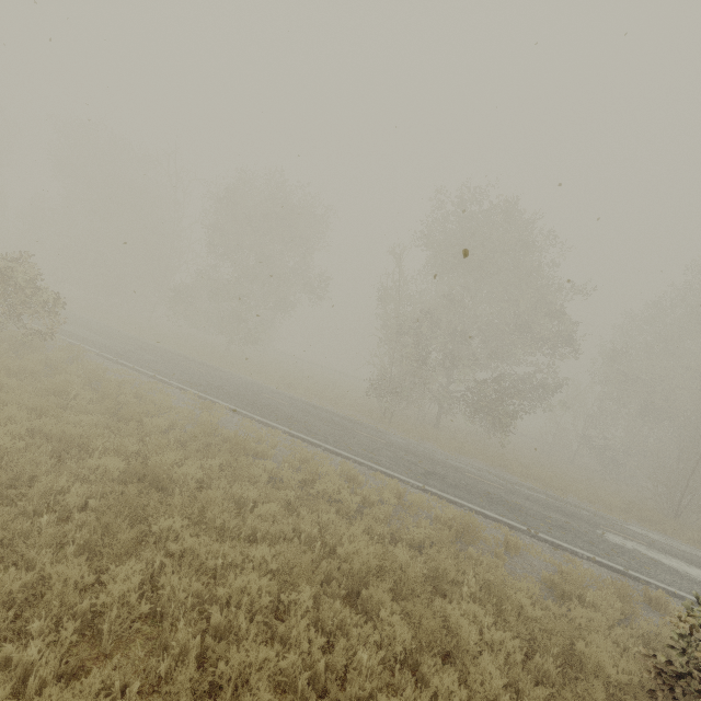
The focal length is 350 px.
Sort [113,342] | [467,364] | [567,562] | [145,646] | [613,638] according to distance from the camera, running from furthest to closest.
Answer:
[467,364]
[113,342]
[567,562]
[613,638]
[145,646]

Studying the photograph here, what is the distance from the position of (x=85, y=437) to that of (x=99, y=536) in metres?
3.78

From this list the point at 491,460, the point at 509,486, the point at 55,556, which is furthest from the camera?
the point at 491,460

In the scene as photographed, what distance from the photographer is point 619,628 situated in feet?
21.8

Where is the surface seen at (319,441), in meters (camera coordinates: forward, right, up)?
(12.54, -1.12, -3.27)

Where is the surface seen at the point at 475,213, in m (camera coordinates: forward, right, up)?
(21.80, 7.80, 8.55)

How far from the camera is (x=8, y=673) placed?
10.4 feet

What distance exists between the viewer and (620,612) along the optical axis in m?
7.23

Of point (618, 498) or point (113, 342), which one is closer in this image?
point (113, 342)

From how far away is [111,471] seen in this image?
6066 mm

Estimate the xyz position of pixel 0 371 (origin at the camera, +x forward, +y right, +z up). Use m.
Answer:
(8.57, -8.56, -0.52)

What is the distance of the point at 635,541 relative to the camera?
41.0 ft

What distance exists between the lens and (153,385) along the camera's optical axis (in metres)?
13.4

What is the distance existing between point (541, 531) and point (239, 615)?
32.5 feet

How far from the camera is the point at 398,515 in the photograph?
856 cm

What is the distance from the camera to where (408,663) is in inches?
180

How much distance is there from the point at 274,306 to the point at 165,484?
87.0ft

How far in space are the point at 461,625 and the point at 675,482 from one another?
73.1ft

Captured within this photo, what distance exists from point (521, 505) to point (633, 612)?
4.82m

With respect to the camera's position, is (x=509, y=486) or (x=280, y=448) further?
(x=509, y=486)

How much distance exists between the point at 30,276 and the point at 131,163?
109 ft

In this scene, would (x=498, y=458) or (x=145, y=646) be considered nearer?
(x=145, y=646)

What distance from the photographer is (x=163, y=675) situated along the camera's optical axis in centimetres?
332
